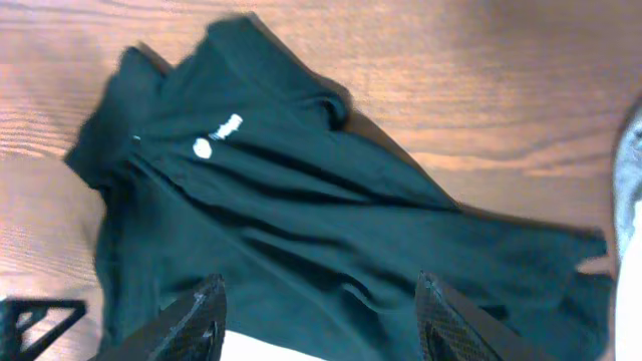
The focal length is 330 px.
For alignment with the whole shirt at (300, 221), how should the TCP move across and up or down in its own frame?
Left: 0.9 inches / down: 5.6 inches.
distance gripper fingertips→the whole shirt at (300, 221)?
12.0 inches.
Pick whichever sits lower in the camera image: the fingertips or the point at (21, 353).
The point at (21, 353).
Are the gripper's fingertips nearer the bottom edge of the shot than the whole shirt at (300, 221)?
Yes.
